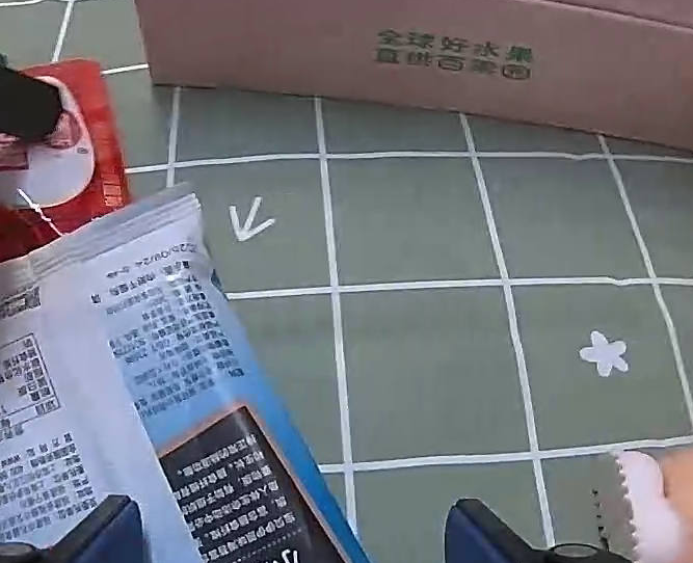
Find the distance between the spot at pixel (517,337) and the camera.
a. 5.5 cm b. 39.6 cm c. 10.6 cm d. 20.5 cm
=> d
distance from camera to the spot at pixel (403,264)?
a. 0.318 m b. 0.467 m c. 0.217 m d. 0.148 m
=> c
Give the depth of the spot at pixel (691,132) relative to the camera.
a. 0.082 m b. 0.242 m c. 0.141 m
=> b
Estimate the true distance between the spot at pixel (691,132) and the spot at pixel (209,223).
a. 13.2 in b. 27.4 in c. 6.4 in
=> c
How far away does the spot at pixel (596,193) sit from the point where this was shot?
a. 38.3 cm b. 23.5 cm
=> b
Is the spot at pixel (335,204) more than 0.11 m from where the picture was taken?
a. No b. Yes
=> b
